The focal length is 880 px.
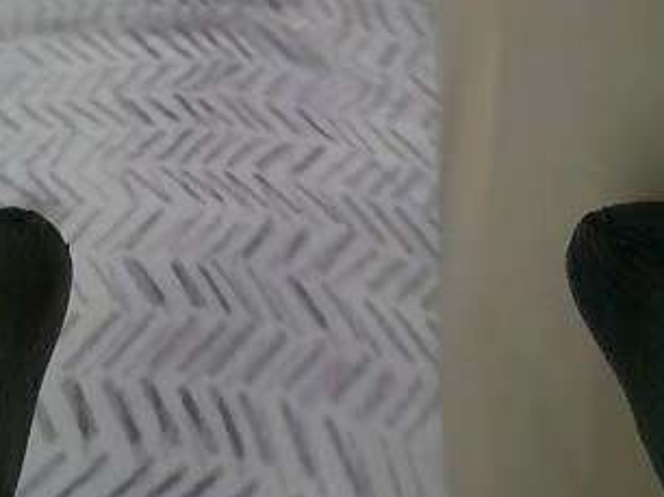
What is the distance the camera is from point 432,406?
0.380 metres

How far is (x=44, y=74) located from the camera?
53.4cm

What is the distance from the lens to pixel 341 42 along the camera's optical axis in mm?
555

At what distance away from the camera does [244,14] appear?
22.83 inches

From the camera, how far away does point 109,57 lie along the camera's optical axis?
546mm

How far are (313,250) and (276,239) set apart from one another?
19 mm

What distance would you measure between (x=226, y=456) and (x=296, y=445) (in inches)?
1.12

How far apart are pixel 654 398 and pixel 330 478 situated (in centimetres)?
27.8

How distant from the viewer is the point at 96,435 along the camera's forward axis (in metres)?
0.361

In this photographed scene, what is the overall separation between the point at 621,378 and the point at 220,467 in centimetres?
27.7

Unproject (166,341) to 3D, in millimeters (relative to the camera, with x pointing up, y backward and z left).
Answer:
(-41, -389, 74)

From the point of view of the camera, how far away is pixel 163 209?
17.53 inches

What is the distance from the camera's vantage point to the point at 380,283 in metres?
0.416

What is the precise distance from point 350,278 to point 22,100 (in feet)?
0.788

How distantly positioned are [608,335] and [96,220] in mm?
370

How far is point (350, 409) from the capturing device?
37.5cm

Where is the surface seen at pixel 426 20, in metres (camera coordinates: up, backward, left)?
(0.150, -0.575, -0.062)

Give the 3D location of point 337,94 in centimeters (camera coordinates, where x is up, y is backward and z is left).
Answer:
(9.1, -51.5, -0.3)
